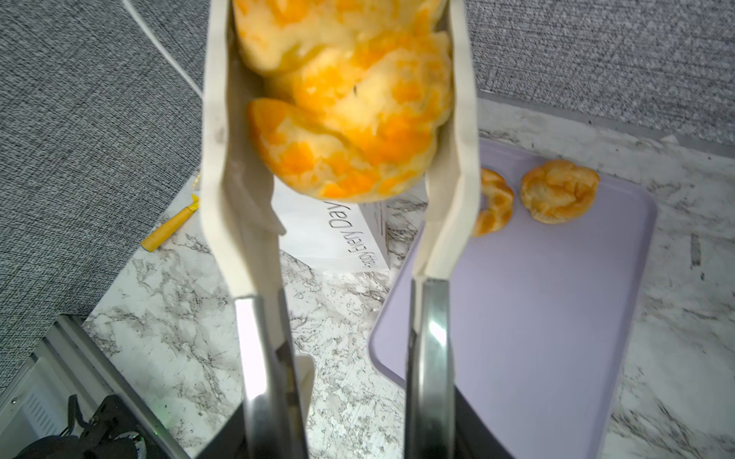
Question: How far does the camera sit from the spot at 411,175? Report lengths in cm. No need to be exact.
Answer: 8 centimeters

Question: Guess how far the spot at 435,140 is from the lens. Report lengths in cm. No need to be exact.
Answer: 7 centimeters

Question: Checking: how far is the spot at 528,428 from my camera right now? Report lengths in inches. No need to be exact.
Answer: 12 inches

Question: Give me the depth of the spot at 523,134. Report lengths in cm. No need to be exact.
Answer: 43 centimeters

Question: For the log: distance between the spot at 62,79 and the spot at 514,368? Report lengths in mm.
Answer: 775 millimeters

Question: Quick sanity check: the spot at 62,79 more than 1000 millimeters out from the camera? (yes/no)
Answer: no

